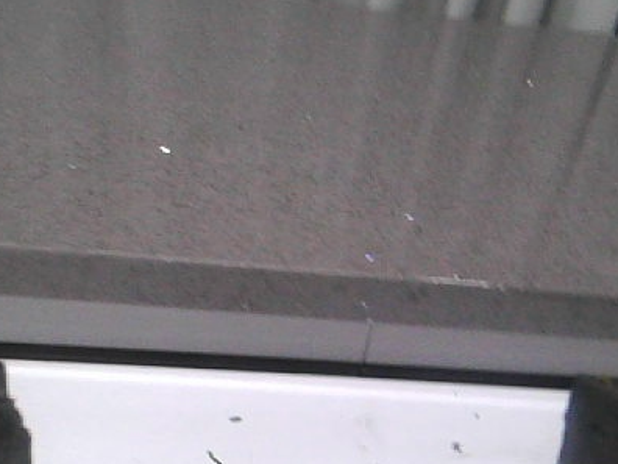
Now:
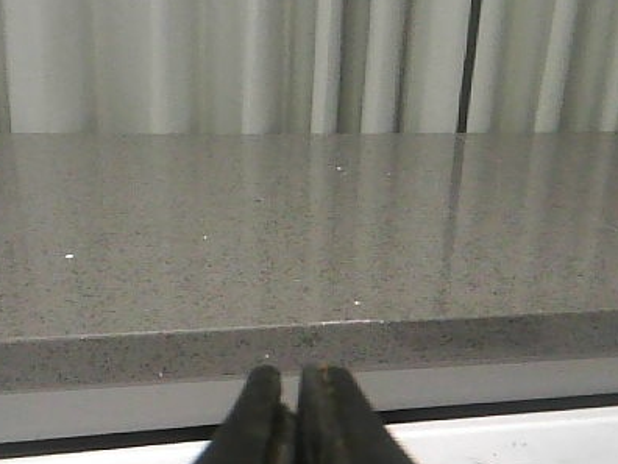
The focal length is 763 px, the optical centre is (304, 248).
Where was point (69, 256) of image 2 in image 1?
[165, 151]
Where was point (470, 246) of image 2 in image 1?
[616, 195]
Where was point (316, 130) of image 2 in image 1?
[451, 11]
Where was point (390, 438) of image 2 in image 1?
on the gripper
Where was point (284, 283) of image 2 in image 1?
[395, 219]
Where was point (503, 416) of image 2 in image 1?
hidden
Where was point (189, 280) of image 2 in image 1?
[289, 200]
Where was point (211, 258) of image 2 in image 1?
[316, 173]
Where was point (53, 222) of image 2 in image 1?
[152, 102]
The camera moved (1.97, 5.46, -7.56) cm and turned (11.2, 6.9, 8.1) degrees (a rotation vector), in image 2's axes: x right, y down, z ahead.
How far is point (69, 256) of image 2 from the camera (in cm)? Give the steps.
Same point in image 1: (165, 151)
Lens distortion: small
Corrected for the turn = (165, 151) rotated by (-11.2, -6.9, -8.1) degrees = (66, 328)
Shift in y = 328 - 256 = 72 px
Pixels from centre = 328 - 248 = 80 px
Depth = (focal length * move down - pixels from centre * move ahead) / shift = (763 * 5.46 - 80 * (-7.56)) / 72 = (4165.98 - (-604.8)) / 72 = 4770.78 / 72 = 66.3 cm
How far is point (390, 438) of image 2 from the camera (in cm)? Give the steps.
Same point in image 1: it moves with the camera, so can't triangulate
Depth: about 9.7 cm
